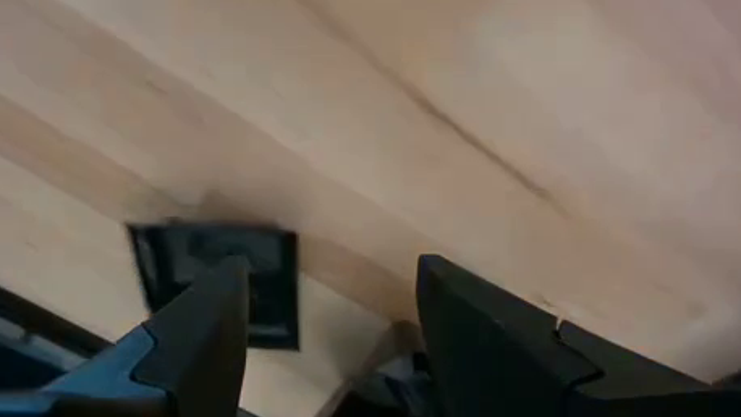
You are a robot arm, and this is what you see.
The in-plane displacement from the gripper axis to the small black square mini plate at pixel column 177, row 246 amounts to 5.6 cm left and 3.5 cm down.
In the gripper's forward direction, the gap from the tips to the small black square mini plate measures 8.8 cm.
